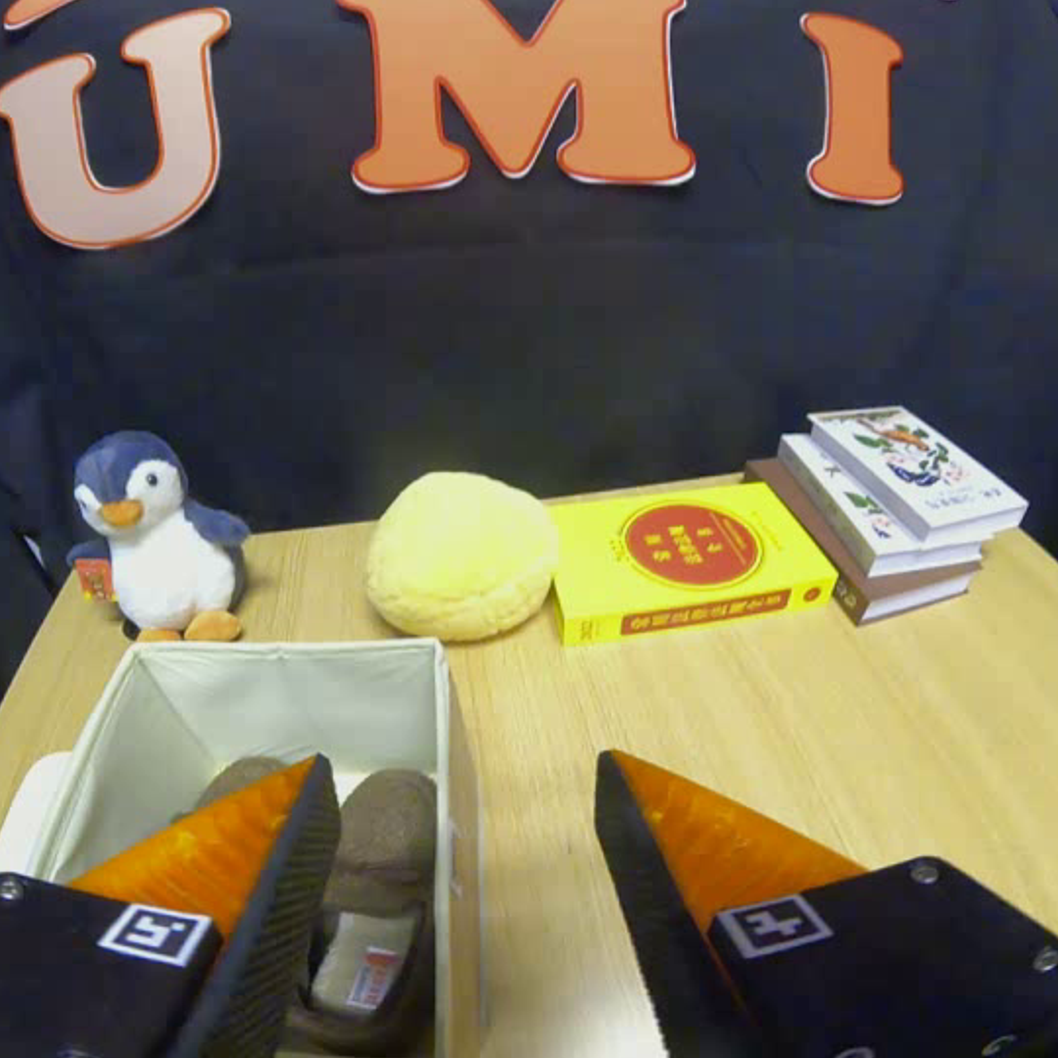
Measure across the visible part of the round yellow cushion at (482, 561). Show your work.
Actual span: about 15.1 cm
Opposite edges: (370, 541), (553, 575)
Span in the image = sqrt((553 - 370)^2 + (575 - 541)^2) = 186 px
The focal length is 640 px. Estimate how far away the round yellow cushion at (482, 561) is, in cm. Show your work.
Depth = focal length * actual span / span in the image = 640 * 15.1 / 186 = 52.0 cm
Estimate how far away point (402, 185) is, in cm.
57.0
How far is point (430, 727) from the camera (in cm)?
36.7
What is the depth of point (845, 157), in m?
0.554
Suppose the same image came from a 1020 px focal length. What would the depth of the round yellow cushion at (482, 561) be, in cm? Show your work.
Depth = focal length * actual span / span in the image = 1020 * 15.1 / 186 = 82.8 cm
